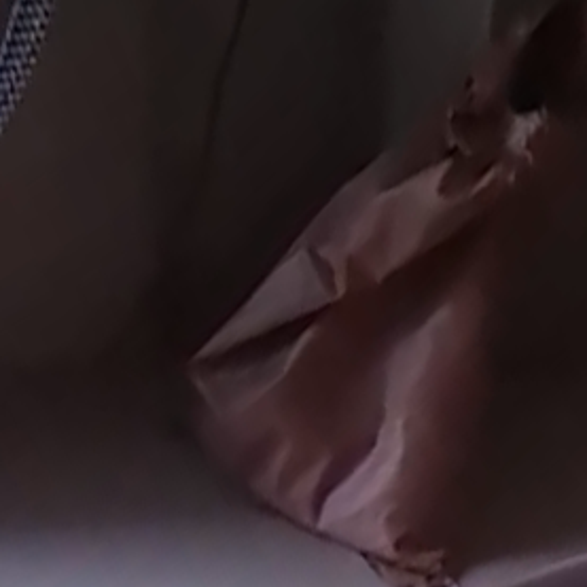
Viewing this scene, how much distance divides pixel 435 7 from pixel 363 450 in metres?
0.65

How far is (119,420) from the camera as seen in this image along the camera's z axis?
74.31 inches

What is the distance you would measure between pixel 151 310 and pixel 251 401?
30.0cm

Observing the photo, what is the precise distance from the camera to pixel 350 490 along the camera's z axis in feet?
5.09

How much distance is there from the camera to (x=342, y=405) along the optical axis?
1537mm

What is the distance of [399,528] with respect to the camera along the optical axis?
5.018 feet

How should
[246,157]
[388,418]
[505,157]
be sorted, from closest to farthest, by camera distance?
1. [505,157]
2. [388,418]
3. [246,157]

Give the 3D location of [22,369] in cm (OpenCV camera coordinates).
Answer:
(-37.2, 10.4, 173.2)

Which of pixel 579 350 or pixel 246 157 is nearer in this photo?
pixel 579 350

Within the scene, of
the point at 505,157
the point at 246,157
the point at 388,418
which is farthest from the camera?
the point at 246,157

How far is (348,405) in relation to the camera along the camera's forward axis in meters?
1.54

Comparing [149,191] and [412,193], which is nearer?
[412,193]

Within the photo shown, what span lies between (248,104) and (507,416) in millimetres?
505

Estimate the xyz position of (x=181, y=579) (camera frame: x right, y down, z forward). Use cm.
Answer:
(-13.6, 34.7, 152.3)

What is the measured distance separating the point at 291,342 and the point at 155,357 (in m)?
0.37

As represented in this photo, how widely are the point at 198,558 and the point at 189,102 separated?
0.56m

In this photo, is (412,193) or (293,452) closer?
(412,193)

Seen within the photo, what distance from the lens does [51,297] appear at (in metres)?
1.66

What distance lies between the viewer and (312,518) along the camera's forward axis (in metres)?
1.56

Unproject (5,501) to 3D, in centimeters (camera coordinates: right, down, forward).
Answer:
(-43.1, 31.0, 187.3)

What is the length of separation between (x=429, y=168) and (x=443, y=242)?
0.08 m

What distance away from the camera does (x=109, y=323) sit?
1748 mm

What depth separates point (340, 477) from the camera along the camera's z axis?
155.5 centimetres
